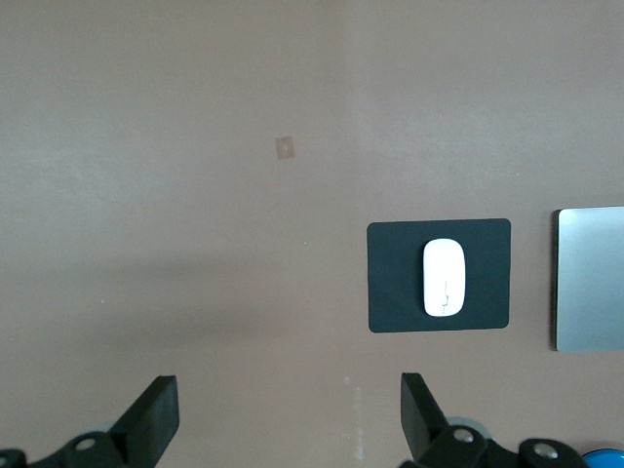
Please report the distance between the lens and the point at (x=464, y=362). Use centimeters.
I'd say 56.0 cm.
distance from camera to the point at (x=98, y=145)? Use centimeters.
It's 52.5 cm away.
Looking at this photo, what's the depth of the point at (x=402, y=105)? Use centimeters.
Depth: 52.0 cm.
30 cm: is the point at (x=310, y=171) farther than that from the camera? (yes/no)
Yes
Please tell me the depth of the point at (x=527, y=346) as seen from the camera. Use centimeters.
55.8 cm or so.
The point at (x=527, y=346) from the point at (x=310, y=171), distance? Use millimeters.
I get 413 mm.
